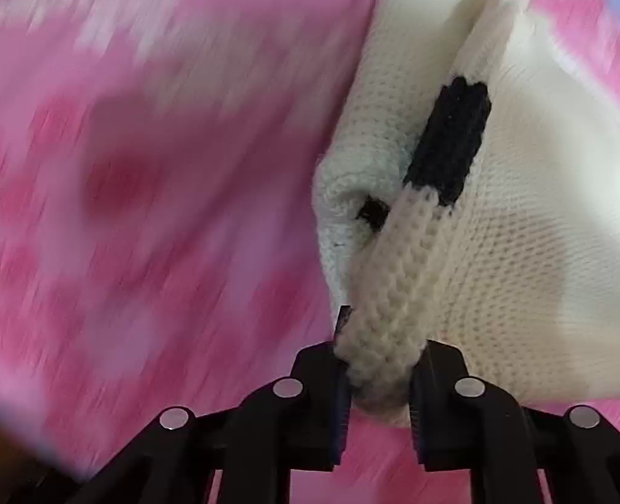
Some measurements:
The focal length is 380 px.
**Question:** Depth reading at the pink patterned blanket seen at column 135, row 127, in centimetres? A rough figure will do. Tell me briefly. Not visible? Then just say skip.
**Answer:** About 16 cm from the camera.

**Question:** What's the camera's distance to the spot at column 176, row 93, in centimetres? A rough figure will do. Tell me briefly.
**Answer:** Maybe 16 cm.

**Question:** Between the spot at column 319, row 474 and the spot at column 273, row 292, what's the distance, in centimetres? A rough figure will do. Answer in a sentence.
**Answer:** The distance is about 10 cm.

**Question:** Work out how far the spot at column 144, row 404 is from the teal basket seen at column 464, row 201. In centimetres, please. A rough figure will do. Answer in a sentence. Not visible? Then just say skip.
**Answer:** skip

